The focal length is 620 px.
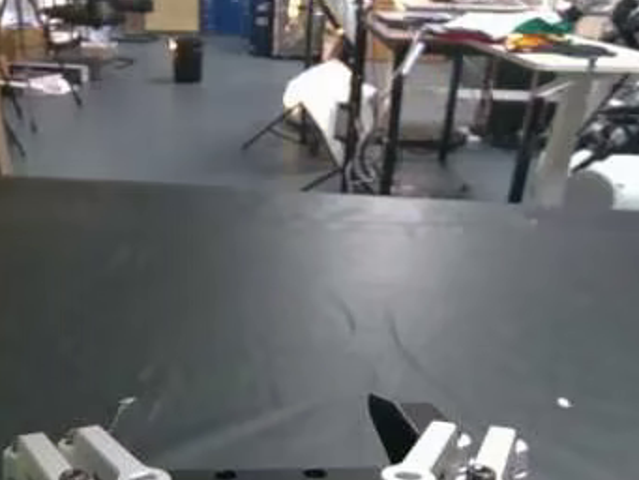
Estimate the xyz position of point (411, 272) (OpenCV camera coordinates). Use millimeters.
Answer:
(71, 27, 513)

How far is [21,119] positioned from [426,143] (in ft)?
8.16

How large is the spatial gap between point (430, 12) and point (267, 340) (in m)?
2.72

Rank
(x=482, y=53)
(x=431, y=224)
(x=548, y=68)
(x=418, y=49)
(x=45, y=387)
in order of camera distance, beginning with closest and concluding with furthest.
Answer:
(x=45, y=387)
(x=431, y=224)
(x=548, y=68)
(x=482, y=53)
(x=418, y=49)

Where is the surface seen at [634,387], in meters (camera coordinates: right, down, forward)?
(0.186, 0.088, 0.398)

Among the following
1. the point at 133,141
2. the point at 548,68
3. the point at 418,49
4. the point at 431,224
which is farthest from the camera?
the point at 133,141

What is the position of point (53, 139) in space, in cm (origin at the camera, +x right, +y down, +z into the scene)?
(-153.6, -58.2, 342.1)

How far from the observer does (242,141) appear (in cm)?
356.5

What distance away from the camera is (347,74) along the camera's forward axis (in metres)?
3.50

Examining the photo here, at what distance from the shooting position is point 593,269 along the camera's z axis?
542mm

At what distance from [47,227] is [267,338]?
257mm

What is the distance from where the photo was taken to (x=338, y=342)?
413 millimetres

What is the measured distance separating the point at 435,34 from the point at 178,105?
8.556ft

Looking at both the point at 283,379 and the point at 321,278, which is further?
the point at 321,278

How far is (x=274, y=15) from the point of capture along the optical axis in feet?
19.99

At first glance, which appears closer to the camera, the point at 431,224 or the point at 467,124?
the point at 431,224

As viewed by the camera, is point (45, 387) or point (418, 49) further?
point (418, 49)

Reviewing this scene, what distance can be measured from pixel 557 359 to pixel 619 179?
8.063 ft

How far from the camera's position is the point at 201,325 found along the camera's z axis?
0.42m

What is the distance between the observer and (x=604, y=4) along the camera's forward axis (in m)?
2.74

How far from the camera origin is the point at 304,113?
3.39m

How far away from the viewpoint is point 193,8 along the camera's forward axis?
6.99m

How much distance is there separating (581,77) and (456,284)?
1.14 metres
